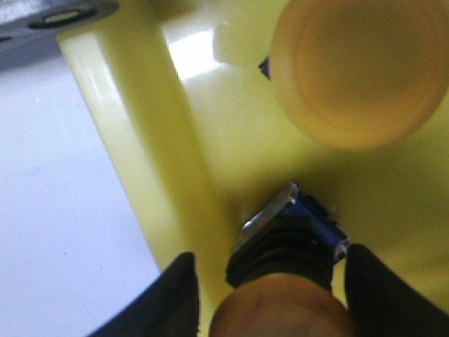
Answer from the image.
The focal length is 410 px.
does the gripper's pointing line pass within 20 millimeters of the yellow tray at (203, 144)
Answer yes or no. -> no
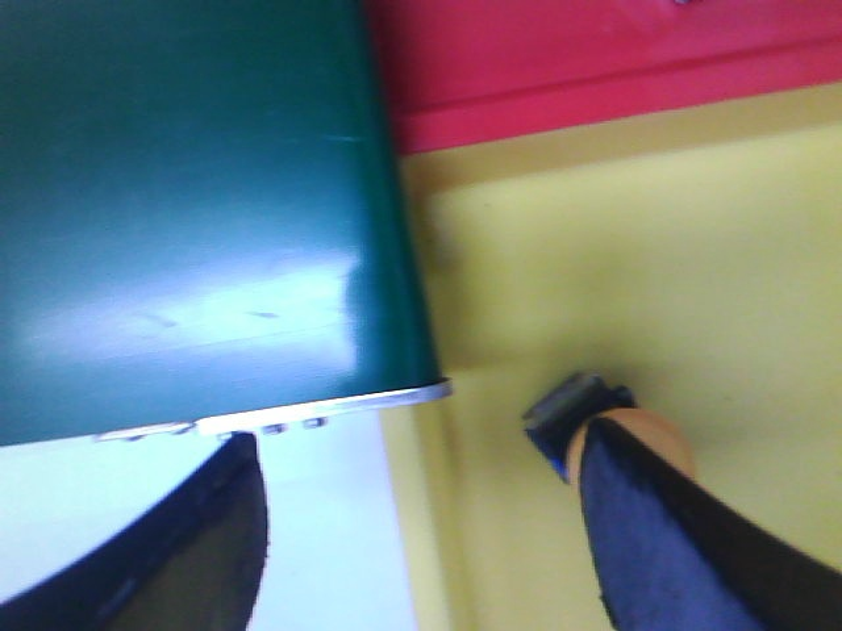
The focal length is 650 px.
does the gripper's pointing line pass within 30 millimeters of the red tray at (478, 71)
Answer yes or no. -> no
